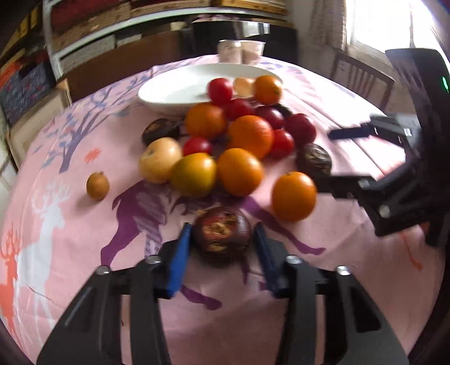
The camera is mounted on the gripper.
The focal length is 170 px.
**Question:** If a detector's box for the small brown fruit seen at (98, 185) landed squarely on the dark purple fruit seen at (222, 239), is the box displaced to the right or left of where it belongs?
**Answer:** right

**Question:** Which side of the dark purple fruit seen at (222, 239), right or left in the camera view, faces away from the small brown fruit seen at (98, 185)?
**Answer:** right

